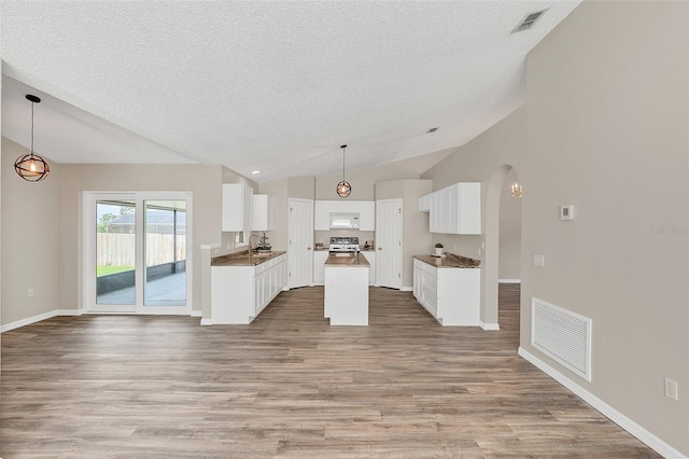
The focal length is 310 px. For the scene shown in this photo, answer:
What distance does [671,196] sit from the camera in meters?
2.00

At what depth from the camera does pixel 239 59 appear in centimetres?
240

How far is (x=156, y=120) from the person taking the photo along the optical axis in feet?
10.1

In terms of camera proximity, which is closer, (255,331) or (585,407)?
(585,407)

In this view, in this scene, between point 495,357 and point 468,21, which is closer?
point 468,21

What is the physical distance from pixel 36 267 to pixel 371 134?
5.70 metres

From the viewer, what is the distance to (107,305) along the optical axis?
5344 millimetres

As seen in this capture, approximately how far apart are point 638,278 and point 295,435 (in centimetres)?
271

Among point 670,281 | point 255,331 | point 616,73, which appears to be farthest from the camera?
point 255,331

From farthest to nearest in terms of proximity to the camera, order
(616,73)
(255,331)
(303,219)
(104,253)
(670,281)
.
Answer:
1. (303,219)
2. (104,253)
3. (255,331)
4. (616,73)
5. (670,281)

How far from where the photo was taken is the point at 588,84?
267 centimetres

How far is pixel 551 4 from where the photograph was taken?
258cm

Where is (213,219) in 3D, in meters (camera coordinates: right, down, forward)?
(-2.15, -0.17, 5.06)

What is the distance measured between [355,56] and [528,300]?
3185 millimetres

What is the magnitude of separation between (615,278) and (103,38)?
403cm

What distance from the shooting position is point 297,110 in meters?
3.46

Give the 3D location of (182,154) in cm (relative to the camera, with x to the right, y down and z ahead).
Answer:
(-233, -107, 441)

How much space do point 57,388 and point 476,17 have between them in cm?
488

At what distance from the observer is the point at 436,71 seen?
10.2ft

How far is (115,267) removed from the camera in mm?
5387

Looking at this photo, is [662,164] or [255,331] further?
[255,331]

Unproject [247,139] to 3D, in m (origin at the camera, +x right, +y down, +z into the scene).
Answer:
(-1.29, -1.19, 4.08)

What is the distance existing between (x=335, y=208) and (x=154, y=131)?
527 cm
